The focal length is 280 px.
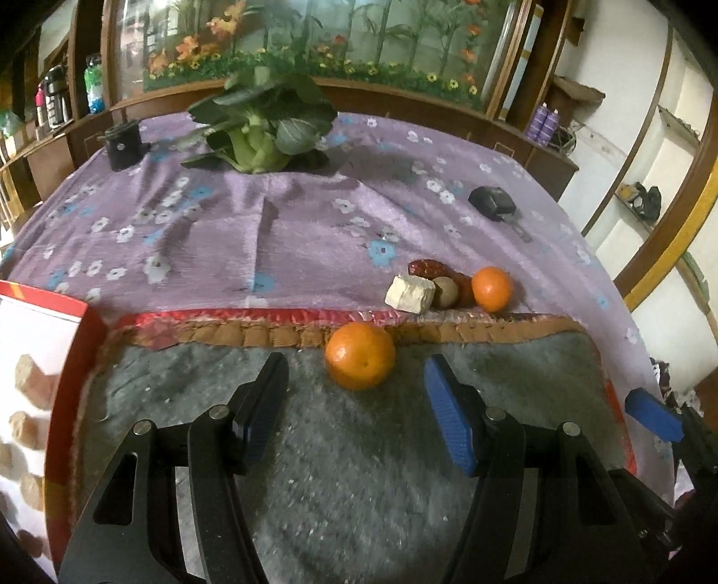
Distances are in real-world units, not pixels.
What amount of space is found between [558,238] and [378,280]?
299 millimetres

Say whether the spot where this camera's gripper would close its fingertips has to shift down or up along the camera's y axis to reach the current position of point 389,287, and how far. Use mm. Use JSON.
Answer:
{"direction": "up", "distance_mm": 39}

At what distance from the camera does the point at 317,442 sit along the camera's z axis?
0.391 feet

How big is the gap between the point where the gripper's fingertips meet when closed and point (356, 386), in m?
0.010

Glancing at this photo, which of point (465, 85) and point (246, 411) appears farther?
point (465, 85)

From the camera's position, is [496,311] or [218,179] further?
[218,179]

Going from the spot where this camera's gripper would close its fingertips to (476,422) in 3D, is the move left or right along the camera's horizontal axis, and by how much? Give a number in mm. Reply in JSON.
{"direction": "right", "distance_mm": 36}

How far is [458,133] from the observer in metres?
1.107

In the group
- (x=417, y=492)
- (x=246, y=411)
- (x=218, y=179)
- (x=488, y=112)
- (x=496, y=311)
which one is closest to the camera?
(x=246, y=411)

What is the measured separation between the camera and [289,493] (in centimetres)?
10.1

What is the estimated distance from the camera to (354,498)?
0.104 meters

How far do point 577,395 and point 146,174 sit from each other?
49.9cm

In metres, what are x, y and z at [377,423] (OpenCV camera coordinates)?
(0.011, 0.066, 0.131)

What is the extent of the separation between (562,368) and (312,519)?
0.203 metres

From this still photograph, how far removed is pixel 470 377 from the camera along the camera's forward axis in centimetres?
15.4

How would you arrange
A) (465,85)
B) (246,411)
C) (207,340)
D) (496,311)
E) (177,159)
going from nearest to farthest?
(246,411) → (207,340) → (496,311) → (177,159) → (465,85)

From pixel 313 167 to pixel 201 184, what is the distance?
0.126 meters

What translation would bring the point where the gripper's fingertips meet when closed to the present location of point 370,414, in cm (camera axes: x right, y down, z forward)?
(0.8, 2.8, 0.2)

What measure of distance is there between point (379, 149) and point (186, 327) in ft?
1.134

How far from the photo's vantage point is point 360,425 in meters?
0.129

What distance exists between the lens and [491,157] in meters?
0.454

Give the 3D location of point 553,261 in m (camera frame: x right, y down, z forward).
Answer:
(0.238, -0.039, 0.269)

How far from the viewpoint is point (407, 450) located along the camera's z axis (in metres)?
0.124

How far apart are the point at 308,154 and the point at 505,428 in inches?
12.46

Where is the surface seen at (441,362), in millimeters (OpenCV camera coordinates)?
(35, 28, 106)

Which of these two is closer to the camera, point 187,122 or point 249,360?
point 249,360

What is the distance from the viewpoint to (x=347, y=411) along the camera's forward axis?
13.2 cm
